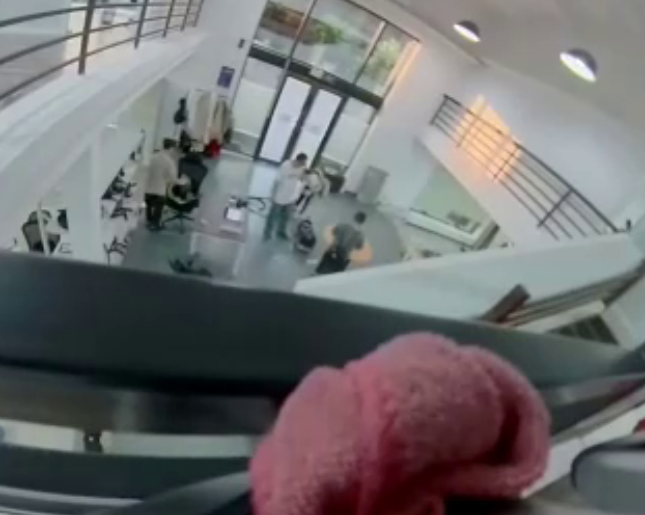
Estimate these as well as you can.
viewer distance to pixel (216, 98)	6.46 m
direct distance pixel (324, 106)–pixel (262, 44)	2.08 m
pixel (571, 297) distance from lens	3.04 m
